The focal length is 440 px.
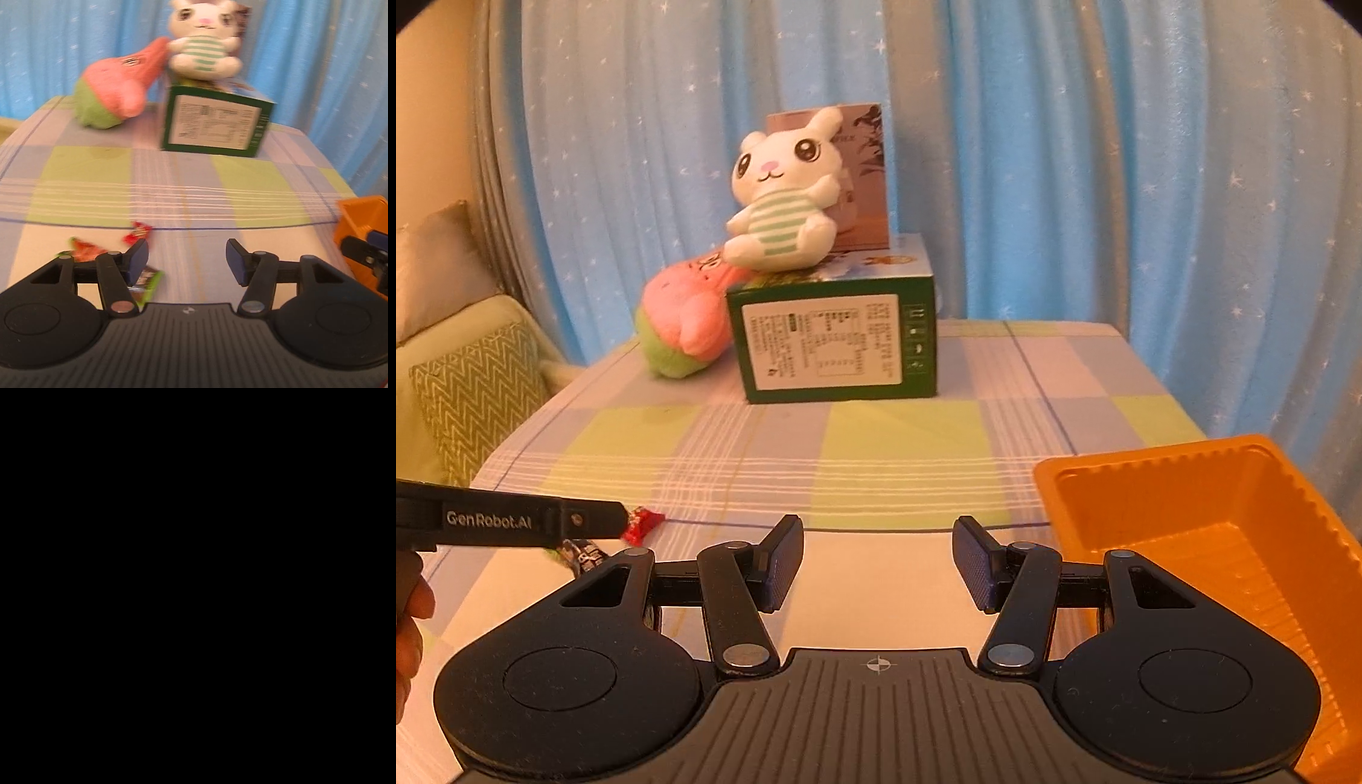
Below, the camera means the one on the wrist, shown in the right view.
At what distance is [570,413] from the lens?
0.498 metres

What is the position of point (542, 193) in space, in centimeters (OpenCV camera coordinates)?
(-95.2, -64.0, 91.7)

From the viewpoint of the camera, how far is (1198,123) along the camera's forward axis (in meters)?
0.445

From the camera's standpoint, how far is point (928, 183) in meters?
0.590

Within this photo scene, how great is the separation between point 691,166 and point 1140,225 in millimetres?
802

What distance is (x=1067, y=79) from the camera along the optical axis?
48.1 cm

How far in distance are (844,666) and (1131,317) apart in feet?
2.496

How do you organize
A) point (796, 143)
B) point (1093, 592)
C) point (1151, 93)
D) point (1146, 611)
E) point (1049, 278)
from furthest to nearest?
point (1049, 278) → point (1151, 93) → point (796, 143) → point (1093, 592) → point (1146, 611)

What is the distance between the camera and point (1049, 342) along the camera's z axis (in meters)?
0.571

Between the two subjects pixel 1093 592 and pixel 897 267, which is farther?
pixel 897 267

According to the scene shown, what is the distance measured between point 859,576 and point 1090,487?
0.161 meters

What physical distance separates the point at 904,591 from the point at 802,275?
31.2 centimetres

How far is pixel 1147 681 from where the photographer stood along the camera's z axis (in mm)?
46

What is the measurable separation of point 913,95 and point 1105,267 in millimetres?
374

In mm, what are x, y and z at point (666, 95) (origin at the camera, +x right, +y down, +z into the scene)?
(-411, -630, 652)

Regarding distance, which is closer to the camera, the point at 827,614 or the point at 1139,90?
the point at 827,614

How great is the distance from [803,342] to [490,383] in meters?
1.037

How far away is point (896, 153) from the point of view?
1.917ft

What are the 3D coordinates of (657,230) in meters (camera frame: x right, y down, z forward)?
(-0.489, -0.419, 0.875)

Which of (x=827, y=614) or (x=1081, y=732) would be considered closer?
(x=1081, y=732)

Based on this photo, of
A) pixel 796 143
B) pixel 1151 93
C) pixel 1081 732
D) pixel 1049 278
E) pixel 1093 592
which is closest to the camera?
pixel 1081 732

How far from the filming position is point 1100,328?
61.0 cm

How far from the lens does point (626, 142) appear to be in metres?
0.773
